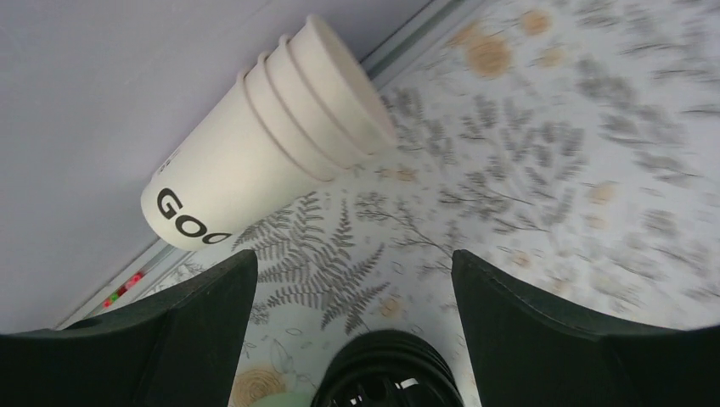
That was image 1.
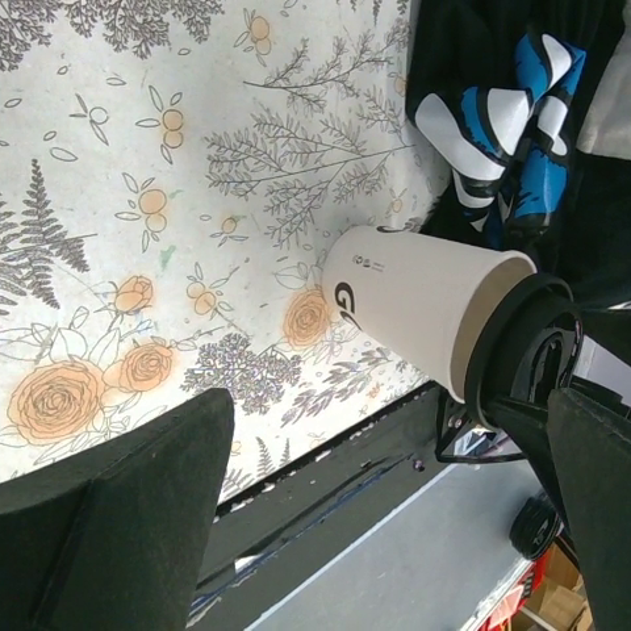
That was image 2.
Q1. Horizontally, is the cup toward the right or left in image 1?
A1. Left

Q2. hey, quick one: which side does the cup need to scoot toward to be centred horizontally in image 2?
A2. Left

